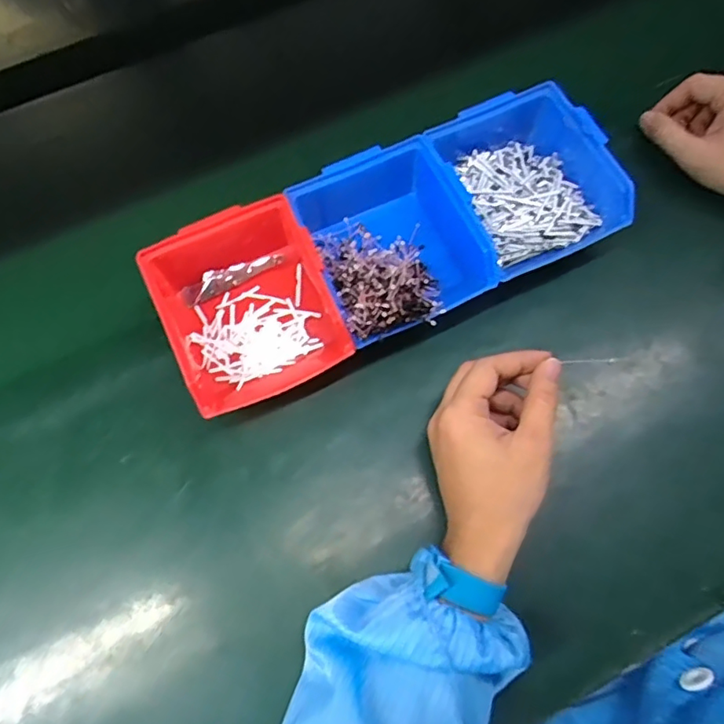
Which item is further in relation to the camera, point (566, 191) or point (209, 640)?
point (566, 191)

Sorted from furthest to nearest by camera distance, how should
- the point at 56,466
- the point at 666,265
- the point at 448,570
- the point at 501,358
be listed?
the point at 666,265, the point at 56,466, the point at 501,358, the point at 448,570

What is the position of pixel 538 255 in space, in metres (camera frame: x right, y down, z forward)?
(0.141, -0.085, 0.447)

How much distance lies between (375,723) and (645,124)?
507 mm

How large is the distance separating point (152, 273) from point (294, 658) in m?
0.298

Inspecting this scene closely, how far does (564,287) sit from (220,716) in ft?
1.294

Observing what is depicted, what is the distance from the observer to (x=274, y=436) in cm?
45.1

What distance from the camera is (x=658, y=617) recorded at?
0.378 meters

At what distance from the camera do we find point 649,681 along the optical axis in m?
0.369

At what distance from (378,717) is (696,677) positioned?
0.682 ft

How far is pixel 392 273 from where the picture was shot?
1.350ft

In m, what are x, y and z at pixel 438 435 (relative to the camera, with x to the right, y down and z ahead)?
(0.050, 0.048, 0.368)

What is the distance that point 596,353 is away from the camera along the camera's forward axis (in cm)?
44.4

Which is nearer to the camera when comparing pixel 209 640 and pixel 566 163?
pixel 209 640

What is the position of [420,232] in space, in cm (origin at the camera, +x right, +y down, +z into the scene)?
(5.0, -11.0, 47.5)

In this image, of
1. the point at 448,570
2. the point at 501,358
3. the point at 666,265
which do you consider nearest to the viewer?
the point at 448,570

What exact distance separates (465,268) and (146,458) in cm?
29.7

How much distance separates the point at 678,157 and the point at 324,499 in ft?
1.367

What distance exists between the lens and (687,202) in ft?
1.610

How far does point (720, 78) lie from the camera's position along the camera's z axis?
445 millimetres

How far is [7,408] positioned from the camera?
0.439 m

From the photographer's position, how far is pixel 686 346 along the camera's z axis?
1.457ft

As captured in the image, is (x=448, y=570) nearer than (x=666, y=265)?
Yes
